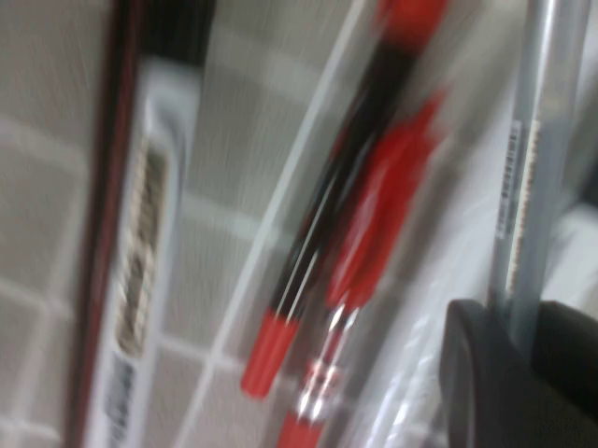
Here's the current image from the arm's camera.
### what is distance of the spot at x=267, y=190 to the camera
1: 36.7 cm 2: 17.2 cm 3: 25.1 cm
2: 17.2 cm

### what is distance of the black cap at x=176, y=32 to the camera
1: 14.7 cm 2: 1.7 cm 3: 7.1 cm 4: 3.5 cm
1: 14.7 cm

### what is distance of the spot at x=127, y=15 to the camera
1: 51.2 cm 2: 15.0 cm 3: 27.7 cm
2: 15.0 cm

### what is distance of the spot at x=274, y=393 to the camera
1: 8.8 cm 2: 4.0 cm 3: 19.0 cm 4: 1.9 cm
3: 19.0 cm

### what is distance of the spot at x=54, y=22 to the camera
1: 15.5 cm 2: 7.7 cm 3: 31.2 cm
1: 15.5 cm

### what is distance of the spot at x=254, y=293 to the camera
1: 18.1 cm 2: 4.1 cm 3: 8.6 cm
1: 18.1 cm

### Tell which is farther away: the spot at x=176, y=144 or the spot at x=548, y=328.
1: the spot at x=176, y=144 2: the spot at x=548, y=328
1: the spot at x=176, y=144

